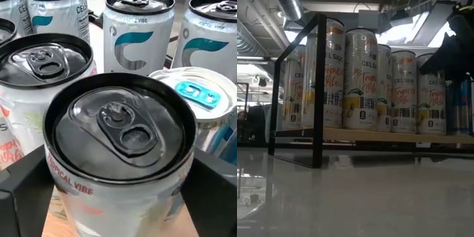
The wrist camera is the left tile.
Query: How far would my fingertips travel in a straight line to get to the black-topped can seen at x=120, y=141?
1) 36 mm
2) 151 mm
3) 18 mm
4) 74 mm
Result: 1)
